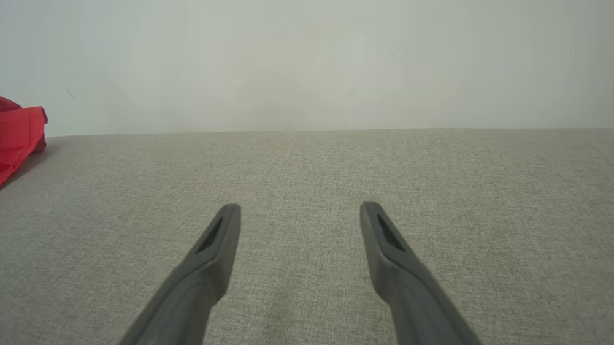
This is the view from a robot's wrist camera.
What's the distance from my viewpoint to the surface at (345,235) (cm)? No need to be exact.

Approximately 19 centimeters.

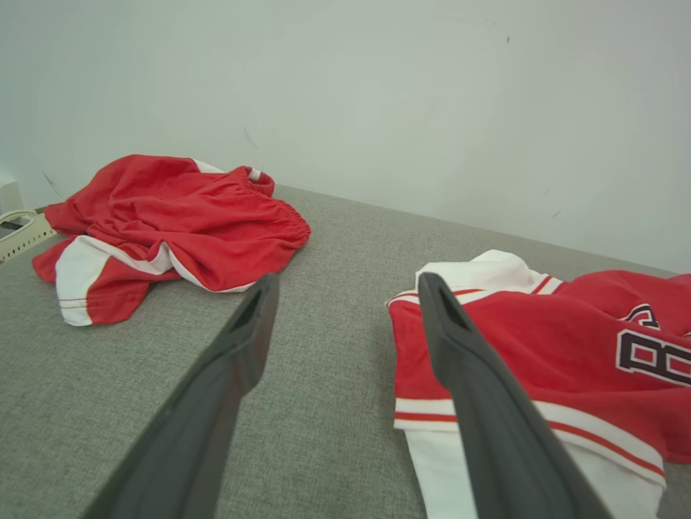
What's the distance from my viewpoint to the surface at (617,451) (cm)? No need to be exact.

Approximately 17 centimeters.

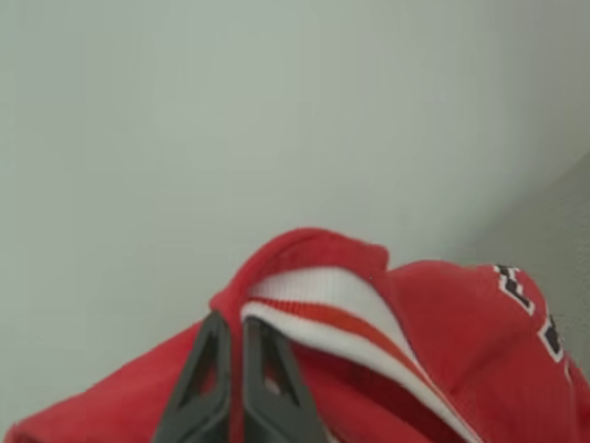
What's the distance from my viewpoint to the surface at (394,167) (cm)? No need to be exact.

Approximately 57 centimeters.

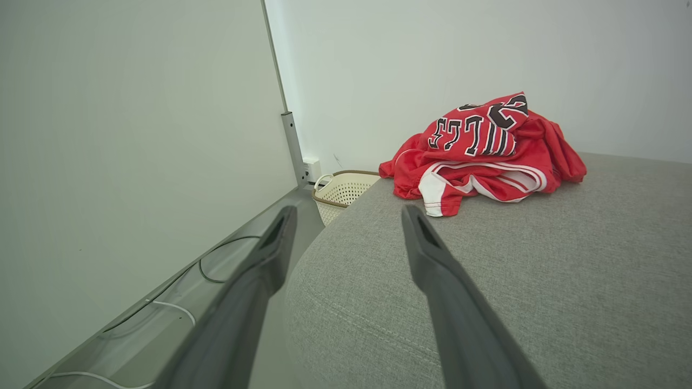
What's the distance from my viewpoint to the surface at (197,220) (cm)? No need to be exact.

Approximately 72 centimeters.

